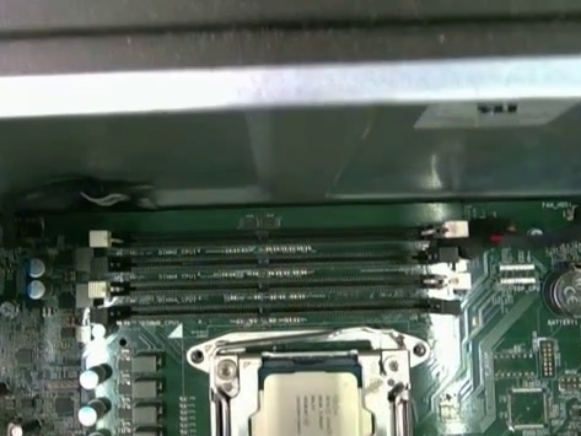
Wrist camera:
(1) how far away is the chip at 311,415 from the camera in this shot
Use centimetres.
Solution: It's about 19.3 cm away.
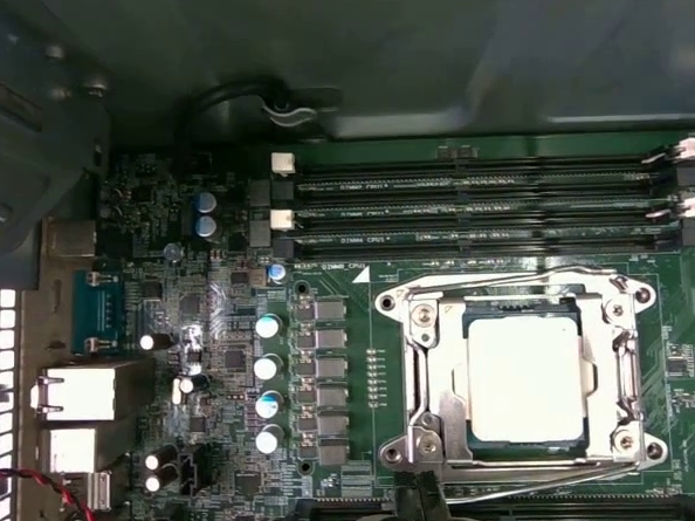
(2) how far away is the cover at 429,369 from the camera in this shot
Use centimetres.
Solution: It's about 16.6 cm away.
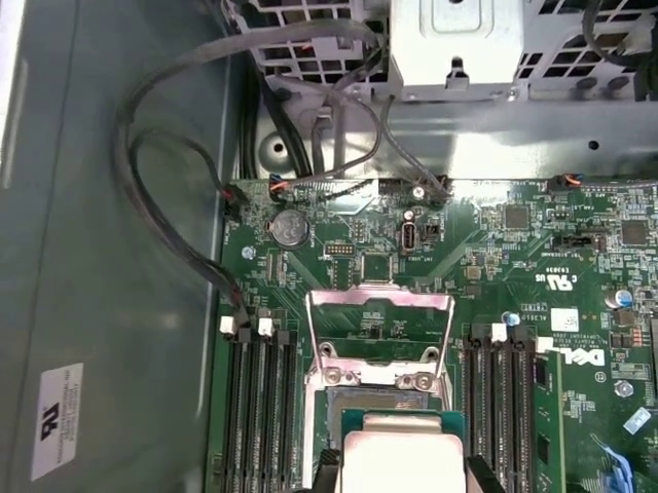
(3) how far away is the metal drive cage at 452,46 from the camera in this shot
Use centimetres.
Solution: It's about 14.7 cm away.
